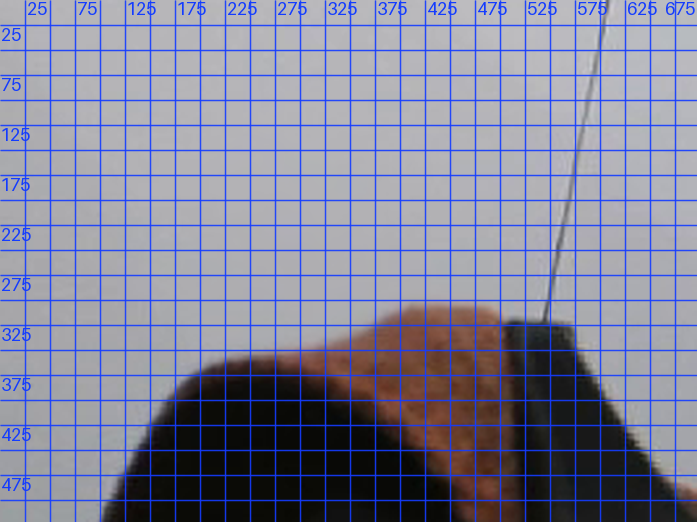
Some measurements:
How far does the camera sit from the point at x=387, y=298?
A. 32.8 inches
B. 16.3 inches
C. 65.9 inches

A. 32.8 inches

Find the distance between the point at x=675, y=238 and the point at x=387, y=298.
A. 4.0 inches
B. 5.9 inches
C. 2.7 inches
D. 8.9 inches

D. 8.9 inches

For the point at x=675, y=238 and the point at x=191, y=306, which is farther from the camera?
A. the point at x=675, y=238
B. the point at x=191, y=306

A. the point at x=675, y=238

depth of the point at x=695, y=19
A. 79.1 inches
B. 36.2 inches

B. 36.2 inches

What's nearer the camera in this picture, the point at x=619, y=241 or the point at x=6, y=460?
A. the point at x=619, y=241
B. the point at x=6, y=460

B. the point at x=6, y=460

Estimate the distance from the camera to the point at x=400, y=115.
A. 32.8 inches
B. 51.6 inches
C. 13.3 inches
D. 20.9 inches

A. 32.8 inches

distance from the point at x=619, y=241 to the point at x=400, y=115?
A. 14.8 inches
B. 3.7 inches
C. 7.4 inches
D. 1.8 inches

C. 7.4 inches

